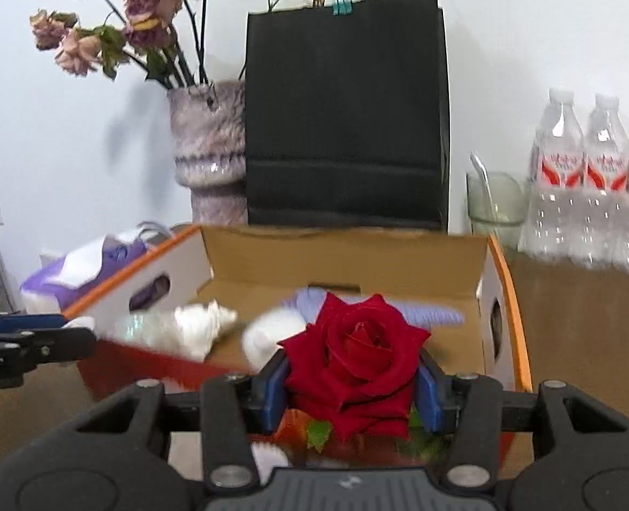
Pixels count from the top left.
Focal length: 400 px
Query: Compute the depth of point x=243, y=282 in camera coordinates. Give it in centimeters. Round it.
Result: 47 cm
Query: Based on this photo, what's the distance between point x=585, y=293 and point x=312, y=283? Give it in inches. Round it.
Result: 12 in
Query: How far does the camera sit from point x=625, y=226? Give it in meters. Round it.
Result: 0.40 m
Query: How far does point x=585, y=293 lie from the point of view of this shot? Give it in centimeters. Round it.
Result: 38 cm
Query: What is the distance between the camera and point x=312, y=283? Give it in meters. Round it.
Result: 0.45 m
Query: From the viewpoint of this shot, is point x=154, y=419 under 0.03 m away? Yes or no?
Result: no
